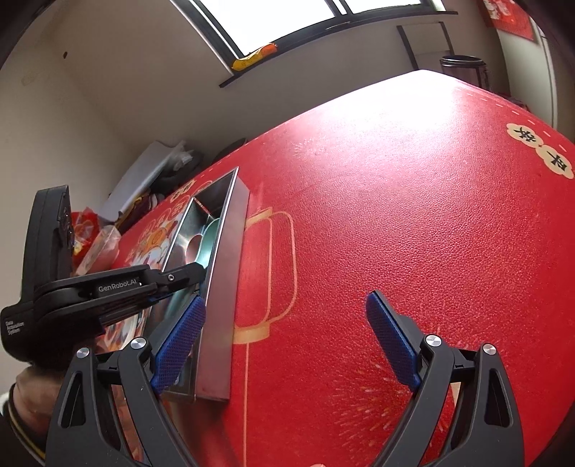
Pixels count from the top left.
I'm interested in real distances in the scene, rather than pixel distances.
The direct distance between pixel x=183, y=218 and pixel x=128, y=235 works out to 52.8 centimetres.
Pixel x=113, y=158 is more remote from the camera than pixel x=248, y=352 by 85.8 centimetres.
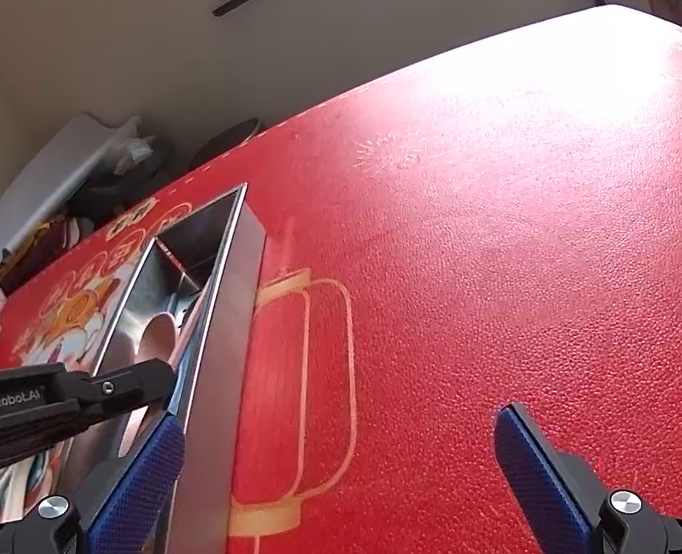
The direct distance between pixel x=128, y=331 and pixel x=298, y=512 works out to 17.1 centimetres.
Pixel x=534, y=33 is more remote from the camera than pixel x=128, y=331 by 14.4 centimetres.
